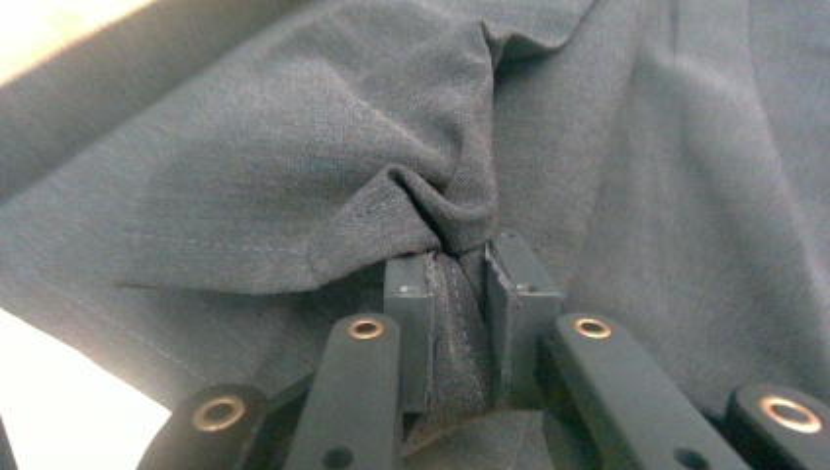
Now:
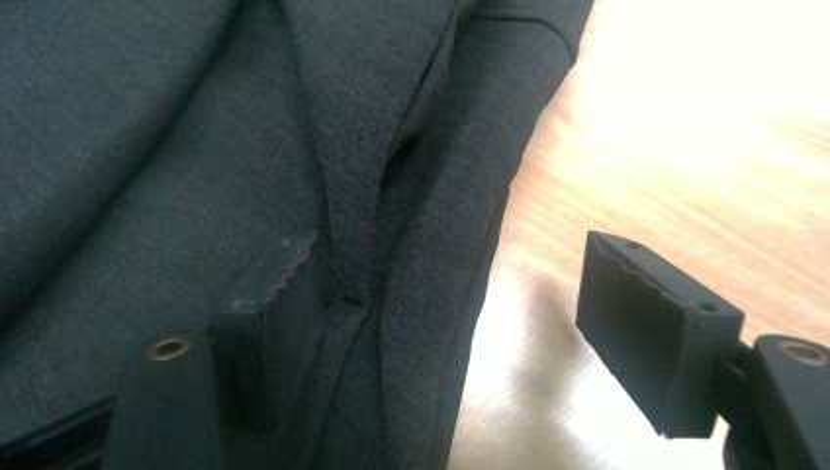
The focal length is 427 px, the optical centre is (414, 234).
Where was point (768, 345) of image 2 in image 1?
on the gripper
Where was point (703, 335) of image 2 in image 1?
on the gripper
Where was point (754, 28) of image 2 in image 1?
out of view
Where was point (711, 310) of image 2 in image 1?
on the gripper
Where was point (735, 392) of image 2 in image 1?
on the gripper
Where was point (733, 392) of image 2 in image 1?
on the gripper
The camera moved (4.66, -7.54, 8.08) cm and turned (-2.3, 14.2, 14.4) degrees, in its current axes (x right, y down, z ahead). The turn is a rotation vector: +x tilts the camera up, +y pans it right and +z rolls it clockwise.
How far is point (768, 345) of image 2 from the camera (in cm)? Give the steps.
Same point in image 1: it moves with the camera, so can't triangulate
Estimated depth ≈ 6.2 cm
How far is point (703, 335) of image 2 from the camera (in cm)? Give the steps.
Same point in image 1: it moves with the camera, so can't triangulate
Estimated depth ≈ 6.6 cm
